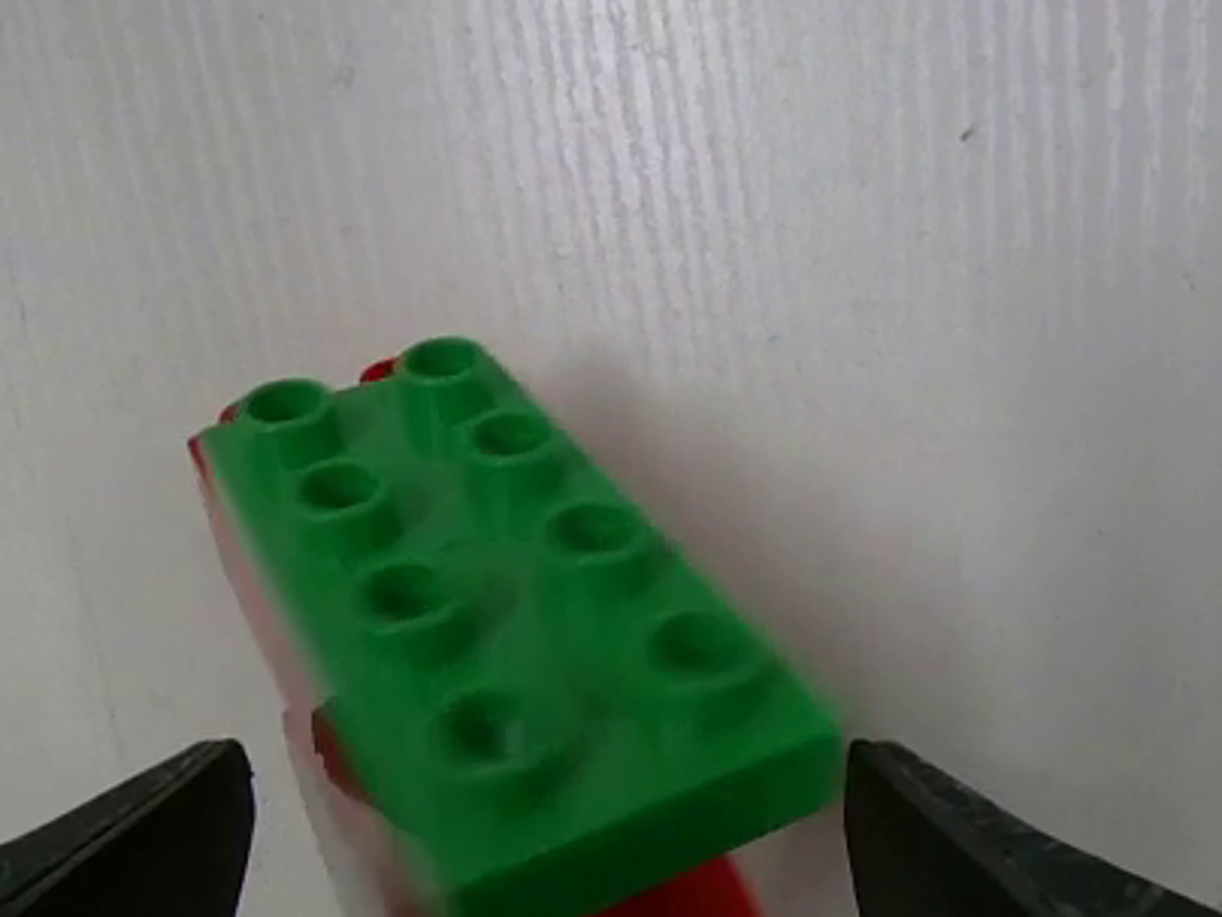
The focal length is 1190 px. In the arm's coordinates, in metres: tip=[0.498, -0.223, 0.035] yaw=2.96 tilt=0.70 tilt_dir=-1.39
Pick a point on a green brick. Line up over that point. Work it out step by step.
Green brick: pixel (567, 721)
Where the gripper would land: (567, 741)
Error right in the image ≈ 0.019 m
Error up in the image ≈ 0.023 m
Image right, in the arm's axes = (cos(yaw), sin(yaw)) = (cos(2.96), sin(2.96)) = (-0.984, 0.181)
Image up, in the arm's axes = (-sin(yaw), cos(yaw)) = (-0.181, -0.984)
Move = error right × image right + error up × image up = 0.019 × (-0.984, 0.181) + 0.023 × (-0.181, -0.984) = (-0.023, -0.019) m
New position = tip + move = (0.498, -0.223) + (-0.023, -0.019) = (0.475, -0.242) m
Length of the move = √((-0.023)² + (-0.019)²) = 0.030 m
Lined up before the move (within 0.02 m)? 0.030 ≥ 0.02, so no
